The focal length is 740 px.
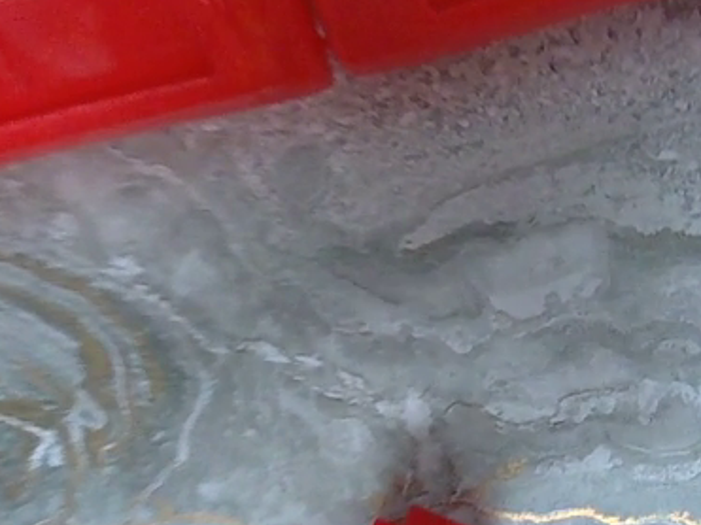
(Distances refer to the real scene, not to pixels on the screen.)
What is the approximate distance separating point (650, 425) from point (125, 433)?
0.10m

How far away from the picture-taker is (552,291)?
0.447 feet

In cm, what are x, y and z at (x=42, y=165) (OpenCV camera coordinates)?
(-6.1, -1.9, 15.7)

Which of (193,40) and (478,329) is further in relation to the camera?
(478,329)

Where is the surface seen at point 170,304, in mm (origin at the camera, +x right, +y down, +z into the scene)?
(-35, 9, 153)

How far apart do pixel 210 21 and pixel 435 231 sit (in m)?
0.06

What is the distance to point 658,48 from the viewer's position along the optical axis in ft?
0.43

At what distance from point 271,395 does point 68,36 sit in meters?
0.07

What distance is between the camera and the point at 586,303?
0.443 feet

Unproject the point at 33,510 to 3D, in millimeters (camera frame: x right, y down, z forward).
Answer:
(-67, 53, 161)

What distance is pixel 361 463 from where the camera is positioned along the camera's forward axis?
14.5 centimetres

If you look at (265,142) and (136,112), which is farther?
(265,142)

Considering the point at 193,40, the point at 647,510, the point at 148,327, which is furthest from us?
the point at 148,327

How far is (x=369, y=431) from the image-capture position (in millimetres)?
145

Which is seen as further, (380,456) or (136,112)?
(380,456)

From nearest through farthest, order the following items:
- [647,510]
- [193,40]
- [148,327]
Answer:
[193,40]
[647,510]
[148,327]

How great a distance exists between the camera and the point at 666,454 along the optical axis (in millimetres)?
133

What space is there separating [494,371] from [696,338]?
3.8 centimetres

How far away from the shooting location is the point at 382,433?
0.473 feet

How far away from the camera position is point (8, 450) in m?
0.16

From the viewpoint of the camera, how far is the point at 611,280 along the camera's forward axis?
0.439ft

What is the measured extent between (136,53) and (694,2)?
0.10m

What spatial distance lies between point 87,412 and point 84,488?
0.02 metres
